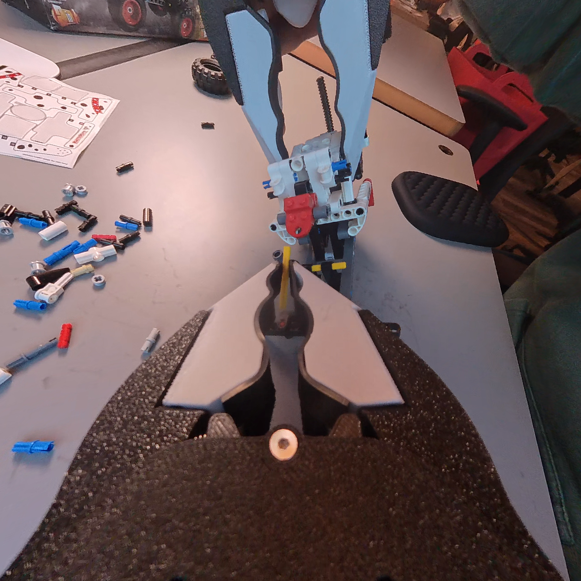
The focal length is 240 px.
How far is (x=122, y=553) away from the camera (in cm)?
3.9

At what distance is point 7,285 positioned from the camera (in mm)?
157

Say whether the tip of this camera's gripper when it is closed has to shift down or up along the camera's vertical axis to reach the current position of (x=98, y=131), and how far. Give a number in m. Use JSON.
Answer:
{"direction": "up", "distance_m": 0.149}

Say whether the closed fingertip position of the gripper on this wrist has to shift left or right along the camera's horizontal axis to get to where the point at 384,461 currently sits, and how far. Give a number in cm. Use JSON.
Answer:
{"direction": "right", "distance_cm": 1.9}

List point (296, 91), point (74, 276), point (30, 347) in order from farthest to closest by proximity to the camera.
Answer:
1. point (296, 91)
2. point (74, 276)
3. point (30, 347)

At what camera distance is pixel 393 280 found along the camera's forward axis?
0.265 metres

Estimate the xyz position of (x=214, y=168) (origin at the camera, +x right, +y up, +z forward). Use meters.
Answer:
(-0.086, 0.138, 0.274)

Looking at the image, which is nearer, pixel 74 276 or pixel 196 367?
pixel 196 367

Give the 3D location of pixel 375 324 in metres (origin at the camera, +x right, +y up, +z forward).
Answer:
(0.032, -0.013, 0.090)

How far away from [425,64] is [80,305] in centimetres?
108.9

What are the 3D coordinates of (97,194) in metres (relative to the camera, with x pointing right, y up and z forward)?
(-0.168, 0.083, 0.212)

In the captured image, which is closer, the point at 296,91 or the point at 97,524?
the point at 97,524

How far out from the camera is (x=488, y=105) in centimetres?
71.5

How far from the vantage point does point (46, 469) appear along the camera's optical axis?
121 mm

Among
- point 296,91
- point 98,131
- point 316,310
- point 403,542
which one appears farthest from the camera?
point 296,91

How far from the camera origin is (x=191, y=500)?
0.044 m

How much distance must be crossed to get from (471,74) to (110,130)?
1.112m

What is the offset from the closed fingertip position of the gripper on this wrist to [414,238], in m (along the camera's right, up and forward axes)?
(0.161, 0.052, 0.163)

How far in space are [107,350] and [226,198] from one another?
176mm

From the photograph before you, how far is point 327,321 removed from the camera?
92 mm

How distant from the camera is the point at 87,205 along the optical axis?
204 mm

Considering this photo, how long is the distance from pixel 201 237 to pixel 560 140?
417.3 cm

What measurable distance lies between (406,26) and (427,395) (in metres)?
1.637

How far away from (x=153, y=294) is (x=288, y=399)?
12.5 centimetres

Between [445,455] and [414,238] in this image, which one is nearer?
[445,455]

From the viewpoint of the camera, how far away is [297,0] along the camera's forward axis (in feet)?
0.462

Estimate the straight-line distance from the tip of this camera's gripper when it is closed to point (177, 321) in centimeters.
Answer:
9.3
